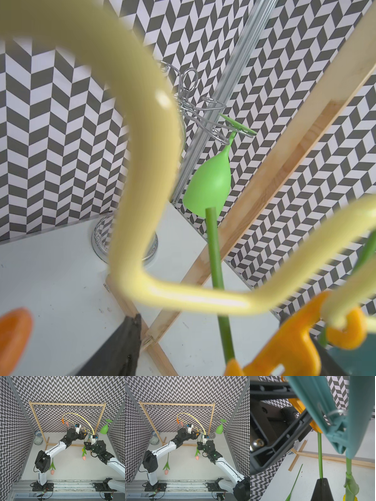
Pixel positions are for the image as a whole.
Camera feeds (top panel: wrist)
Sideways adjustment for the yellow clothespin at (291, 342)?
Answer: right by 32 mm
